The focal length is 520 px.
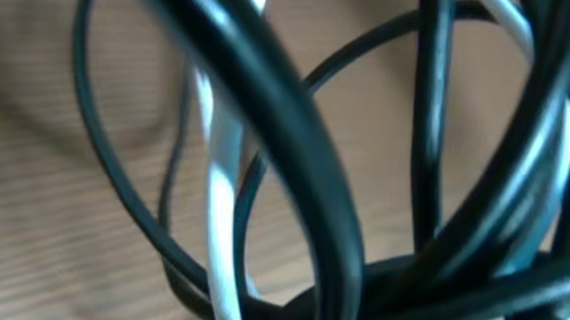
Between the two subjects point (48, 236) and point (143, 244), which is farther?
point (143, 244)

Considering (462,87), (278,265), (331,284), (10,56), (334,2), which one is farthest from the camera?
(462,87)

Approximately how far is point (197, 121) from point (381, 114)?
17.6 cm

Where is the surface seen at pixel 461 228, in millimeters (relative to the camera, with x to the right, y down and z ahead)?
(28, 11, 83)

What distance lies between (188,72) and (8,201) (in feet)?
0.34

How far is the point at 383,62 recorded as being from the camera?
0.39 meters

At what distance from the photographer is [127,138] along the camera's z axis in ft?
0.72

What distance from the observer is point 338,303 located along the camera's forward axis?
7.0cm

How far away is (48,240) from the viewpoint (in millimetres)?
187

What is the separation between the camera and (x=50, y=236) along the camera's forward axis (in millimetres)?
188

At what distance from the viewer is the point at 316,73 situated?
0.32 meters

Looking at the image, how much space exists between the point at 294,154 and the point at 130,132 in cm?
17.8

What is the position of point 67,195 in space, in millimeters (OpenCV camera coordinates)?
(-84, 14, 196)

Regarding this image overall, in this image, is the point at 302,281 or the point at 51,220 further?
the point at 302,281

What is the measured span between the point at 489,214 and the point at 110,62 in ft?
0.59

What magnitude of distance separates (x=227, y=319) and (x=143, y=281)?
147mm

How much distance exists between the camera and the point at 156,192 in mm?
227

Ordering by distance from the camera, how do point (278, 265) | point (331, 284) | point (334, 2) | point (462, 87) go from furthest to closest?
point (462, 87) → point (334, 2) → point (278, 265) → point (331, 284)

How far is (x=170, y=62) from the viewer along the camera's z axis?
0.795 feet

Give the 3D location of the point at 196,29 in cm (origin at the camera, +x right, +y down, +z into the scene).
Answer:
(-0.8, -1.2, 4.9)

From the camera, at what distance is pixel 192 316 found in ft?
0.77

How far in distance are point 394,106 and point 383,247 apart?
0.11 m
